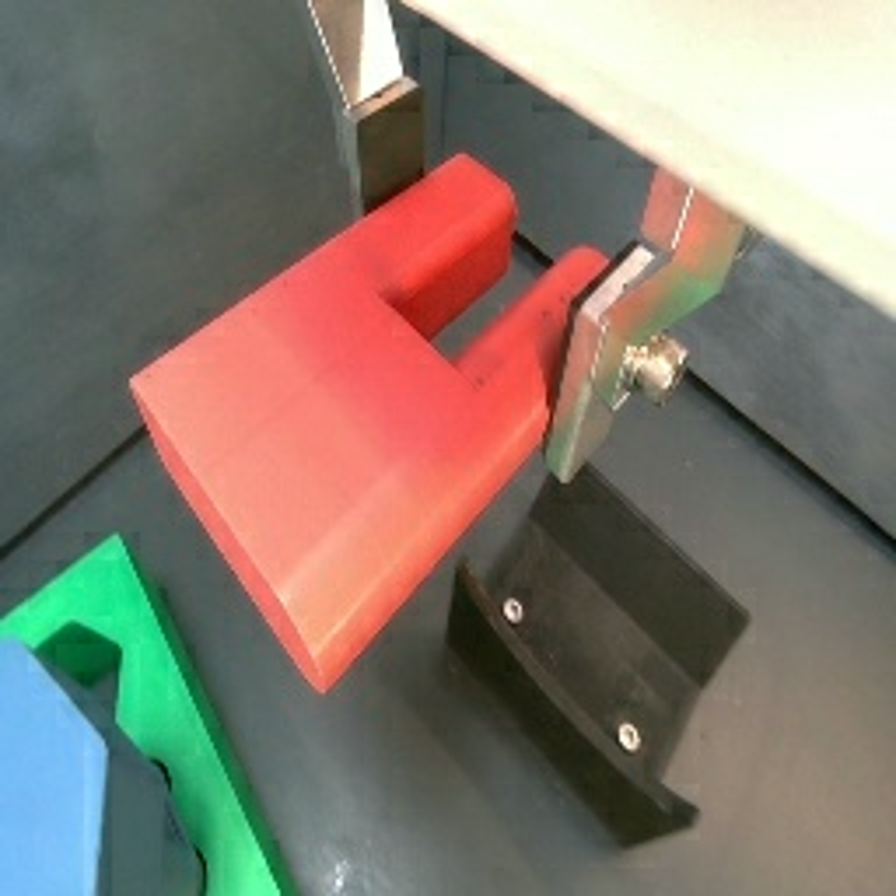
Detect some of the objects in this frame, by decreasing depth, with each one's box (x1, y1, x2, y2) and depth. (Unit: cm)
1. black plastic holder: [448, 469, 749, 844]; 30.7 cm
2. green plastic block: [0, 536, 298, 896]; 25.3 cm

